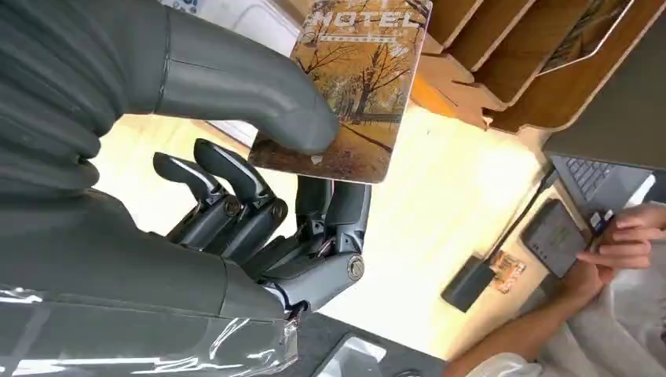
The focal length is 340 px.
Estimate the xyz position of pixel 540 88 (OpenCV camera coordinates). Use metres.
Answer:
(0.138, -0.068, 0.224)

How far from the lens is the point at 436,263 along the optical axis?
1.386 feet

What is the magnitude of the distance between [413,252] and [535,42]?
259 millimetres

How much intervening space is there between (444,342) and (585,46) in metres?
0.420

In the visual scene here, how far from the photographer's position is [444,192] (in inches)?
15.88

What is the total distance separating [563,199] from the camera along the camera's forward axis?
1.591 feet

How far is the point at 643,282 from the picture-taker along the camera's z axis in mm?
537

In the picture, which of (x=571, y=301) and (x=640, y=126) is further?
(x=571, y=301)

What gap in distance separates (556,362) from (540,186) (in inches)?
10.87

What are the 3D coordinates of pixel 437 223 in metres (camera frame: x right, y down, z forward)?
(0.125, 0.039, 0.411)

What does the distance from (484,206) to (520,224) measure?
72mm

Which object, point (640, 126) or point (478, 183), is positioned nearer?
point (640, 126)

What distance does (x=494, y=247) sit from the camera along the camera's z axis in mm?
459

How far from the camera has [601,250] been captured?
0.501m

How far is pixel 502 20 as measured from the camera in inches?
7.43

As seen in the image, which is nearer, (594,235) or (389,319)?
(389,319)

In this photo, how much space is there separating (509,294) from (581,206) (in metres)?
0.170

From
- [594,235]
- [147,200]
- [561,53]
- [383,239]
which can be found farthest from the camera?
[594,235]

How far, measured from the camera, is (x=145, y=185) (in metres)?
0.247

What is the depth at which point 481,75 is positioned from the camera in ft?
0.737

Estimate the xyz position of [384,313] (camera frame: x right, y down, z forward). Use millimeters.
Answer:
(60, 145, 401)

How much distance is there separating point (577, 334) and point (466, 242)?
28.5cm

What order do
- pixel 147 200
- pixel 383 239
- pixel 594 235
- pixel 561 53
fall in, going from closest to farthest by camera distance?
pixel 561 53 → pixel 147 200 → pixel 383 239 → pixel 594 235
